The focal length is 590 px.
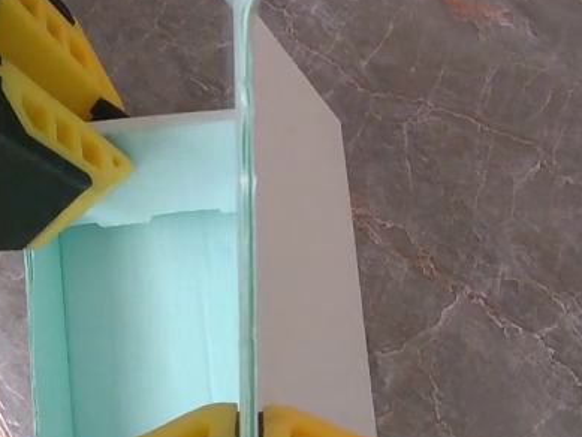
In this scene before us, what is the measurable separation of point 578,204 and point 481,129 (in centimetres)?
4.8

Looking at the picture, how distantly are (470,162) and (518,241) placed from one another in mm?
36

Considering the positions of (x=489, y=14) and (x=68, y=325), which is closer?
(x=68, y=325)

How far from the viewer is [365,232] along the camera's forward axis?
0.236 metres

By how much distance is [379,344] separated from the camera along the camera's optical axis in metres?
0.231

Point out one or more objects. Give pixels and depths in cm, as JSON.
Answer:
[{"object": "box", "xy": [145, 325], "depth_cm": 22.4}]

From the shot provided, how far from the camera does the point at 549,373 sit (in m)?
0.230

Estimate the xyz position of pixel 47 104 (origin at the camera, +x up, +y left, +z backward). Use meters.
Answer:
(0.029, 0.063, -0.146)

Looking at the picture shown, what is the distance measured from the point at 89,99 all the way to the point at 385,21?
0.419 feet

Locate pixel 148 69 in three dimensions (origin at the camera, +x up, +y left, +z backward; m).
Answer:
(0.063, 0.060, -0.244)

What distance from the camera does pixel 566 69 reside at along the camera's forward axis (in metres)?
0.243

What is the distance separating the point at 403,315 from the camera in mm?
232

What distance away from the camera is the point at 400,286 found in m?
0.234

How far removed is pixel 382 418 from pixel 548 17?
0.576 feet

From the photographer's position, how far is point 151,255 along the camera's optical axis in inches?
8.87

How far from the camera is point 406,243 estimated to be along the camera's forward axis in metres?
0.235
